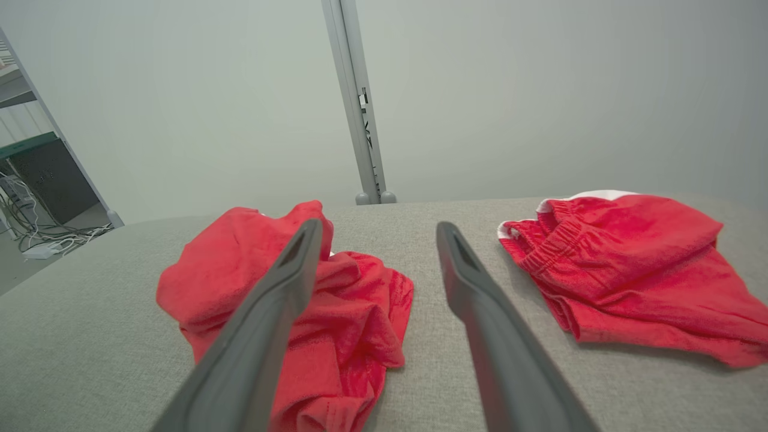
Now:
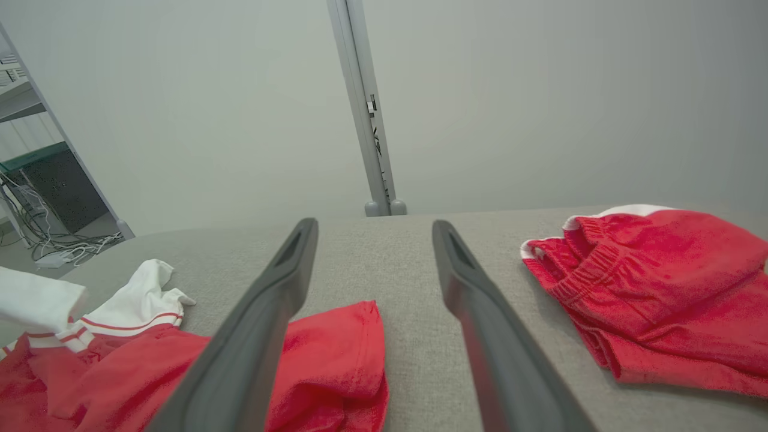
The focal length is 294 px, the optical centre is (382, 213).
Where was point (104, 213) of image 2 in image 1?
[94, 204]
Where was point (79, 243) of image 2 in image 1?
[68, 234]
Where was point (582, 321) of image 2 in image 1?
[548, 290]
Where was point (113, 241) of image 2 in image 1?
[102, 232]
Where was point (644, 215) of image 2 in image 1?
[611, 199]
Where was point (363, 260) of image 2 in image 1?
[352, 242]
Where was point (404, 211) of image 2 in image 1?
[394, 200]
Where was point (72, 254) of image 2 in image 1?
[60, 245]
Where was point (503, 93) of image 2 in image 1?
[490, 88]
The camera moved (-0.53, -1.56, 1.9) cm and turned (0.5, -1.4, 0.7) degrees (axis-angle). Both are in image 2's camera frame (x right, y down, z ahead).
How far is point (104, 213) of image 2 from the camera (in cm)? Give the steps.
Match in image 1: (94, 204)
Lens distortion: too large to triangulate
Depth by eye ≈ 206.5 cm
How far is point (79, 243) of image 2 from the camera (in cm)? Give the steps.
Match in image 1: (68, 234)
Lens distortion: too large to triangulate
Depth by eye ≈ 163.2 cm
